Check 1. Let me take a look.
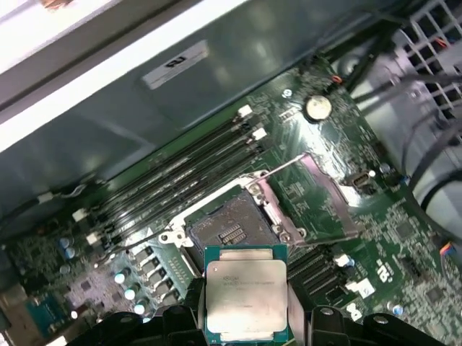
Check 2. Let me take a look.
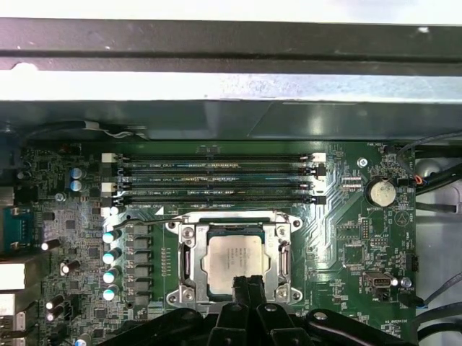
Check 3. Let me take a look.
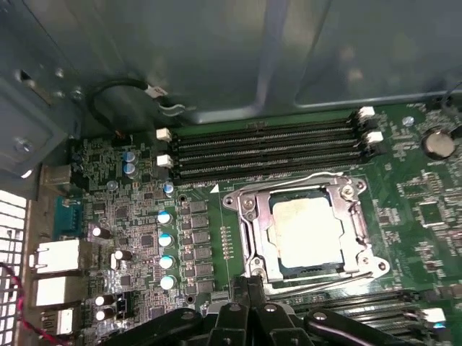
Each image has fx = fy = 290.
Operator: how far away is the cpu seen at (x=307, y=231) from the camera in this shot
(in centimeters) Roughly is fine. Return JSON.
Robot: {"value_cm": 19}
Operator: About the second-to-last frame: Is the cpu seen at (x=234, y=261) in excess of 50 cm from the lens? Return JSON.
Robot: {"value": false}
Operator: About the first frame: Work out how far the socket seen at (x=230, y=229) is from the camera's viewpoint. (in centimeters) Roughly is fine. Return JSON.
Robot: {"value_cm": 23}
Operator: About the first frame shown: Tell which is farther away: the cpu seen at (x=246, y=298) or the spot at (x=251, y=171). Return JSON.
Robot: {"value": "spot at (x=251, y=171)"}
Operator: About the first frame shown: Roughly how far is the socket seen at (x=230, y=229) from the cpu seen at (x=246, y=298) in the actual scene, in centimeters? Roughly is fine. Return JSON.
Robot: {"value_cm": 8}
